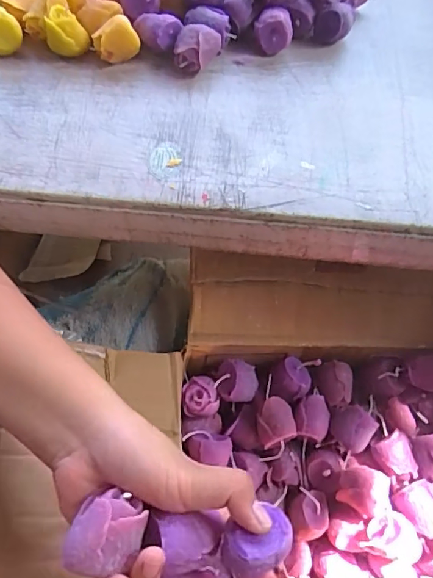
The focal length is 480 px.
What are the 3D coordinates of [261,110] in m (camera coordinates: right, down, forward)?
(0.039, -0.158, 0.413)

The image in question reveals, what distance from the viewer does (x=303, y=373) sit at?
474 millimetres

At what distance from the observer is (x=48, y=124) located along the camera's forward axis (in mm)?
382

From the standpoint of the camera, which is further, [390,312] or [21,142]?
[390,312]

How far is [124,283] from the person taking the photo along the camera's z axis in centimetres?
50.8

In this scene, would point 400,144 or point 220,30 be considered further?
point 220,30

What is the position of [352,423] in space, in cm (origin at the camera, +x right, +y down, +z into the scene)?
(12.7, 12.5, 46.1)

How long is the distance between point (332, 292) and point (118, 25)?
1.032 feet

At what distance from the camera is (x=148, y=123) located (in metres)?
0.392

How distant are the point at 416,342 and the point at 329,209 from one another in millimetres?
200

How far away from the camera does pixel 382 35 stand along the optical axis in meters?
0.508

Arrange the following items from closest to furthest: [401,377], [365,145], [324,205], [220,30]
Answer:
[324,205] → [365,145] → [220,30] → [401,377]

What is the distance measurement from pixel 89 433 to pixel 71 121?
25.0 centimetres

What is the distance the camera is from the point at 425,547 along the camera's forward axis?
1.440ft

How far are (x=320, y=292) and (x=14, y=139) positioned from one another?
305 millimetres

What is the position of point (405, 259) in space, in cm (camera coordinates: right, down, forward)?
(14.8, -2.4, 37.8)

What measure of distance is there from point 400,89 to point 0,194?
1.228ft

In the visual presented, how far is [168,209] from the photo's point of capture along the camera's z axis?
354 mm

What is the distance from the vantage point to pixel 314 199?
36.1 cm

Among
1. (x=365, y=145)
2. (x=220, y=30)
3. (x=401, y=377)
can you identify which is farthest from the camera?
(x=401, y=377)

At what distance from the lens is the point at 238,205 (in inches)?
14.00

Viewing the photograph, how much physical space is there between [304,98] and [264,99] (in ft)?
0.123

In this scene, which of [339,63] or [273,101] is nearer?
[273,101]
